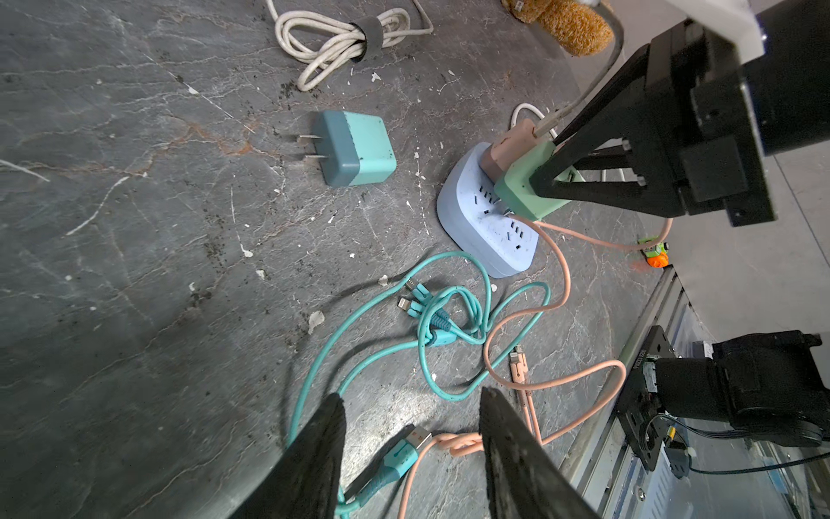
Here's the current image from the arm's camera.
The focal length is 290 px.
> With zero at the image's left edge, would a horizontal ruler reading at the green adapter at pixel (514, 190) exceed one at the teal adapter at pixel (352, 145)?
yes
> Imagine looking back at the camera from the far side of the scene. Would the green adapter at pixel (514, 190) be on your left or right compared to the teal adapter at pixel (352, 145)?
left
